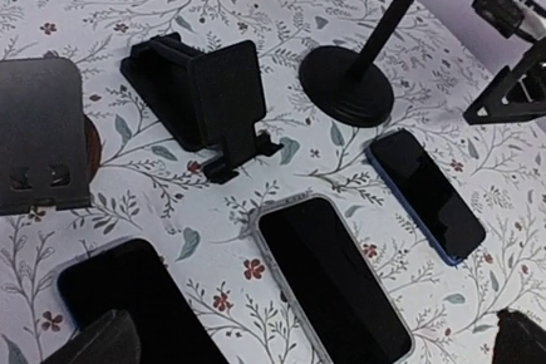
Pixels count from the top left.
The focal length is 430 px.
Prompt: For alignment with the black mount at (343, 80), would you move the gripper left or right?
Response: Right.

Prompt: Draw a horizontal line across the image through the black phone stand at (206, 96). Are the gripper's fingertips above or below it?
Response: Below.

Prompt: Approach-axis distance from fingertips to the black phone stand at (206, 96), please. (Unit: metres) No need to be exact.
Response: 0.22 m.

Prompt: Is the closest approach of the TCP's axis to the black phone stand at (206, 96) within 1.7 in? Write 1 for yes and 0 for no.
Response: 0

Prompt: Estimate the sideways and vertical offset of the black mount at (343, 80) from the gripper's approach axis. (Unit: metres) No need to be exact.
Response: Right: 0.03 m, down: 0.07 m.

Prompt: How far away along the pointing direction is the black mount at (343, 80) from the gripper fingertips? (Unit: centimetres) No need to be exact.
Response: 37 cm.

